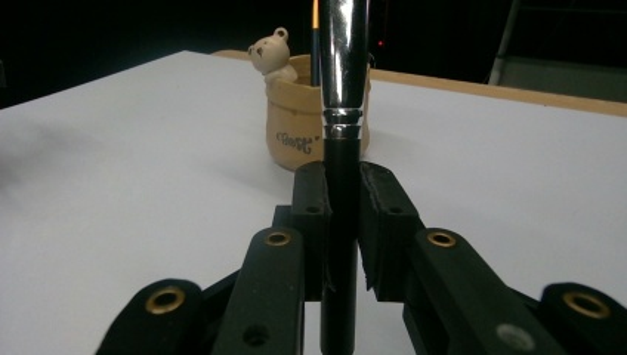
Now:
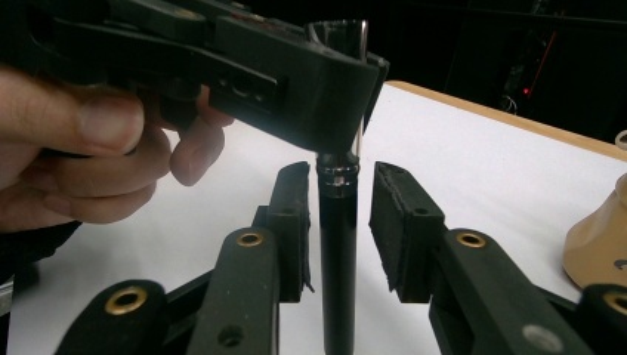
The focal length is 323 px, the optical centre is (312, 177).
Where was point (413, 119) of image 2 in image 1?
[216, 78]
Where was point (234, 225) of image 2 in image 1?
[16, 191]
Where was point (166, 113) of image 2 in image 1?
out of view
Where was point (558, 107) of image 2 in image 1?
[404, 53]
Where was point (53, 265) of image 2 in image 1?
out of view
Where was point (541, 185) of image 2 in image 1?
hidden
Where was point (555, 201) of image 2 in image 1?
hidden
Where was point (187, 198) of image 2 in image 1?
out of view
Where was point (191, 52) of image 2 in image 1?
out of view
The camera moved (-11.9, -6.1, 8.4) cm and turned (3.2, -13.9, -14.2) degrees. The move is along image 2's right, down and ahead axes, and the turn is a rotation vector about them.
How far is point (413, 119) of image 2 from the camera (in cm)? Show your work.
Match in image 1: (216, 78)
Lens distortion: small
With the camera's turn undone = (216, 78) rotated by (-3.2, 13.9, 14.2) degrees = (321, 90)
Disparity in x = 321 - 413 = -92 px
Pixels from centre = 321 - 312 = 9 px
Depth = (focal length * move right - pixels from centre * move ahead) / disparity = (323 * (-11.9) - 9 * 8.4) / (-92) = (-3843.7 - 75.6) / (-92) = -3919.3 / (-92) = 42.6 cm
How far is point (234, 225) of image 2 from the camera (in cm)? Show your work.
Match in image 1: (16, 191)
Lens distortion: small
With the camera's turn undone = (16, 191) rotated by (-3.2, 13.9, 14.2) degrees = (138, 153)
Disparity in x = 138 - 234 = -96 px
Pixels from centre = 138 - 312 = -174 px
Depth = (focal length * move right - pixels from centre * move ahead) / disparity = (323 * (-11.9) - (-174) * 8.4) / (-96) = (-3843.7 - (-1461.6)) / (-96) = -2382.1 / (-96) = 24.8 cm
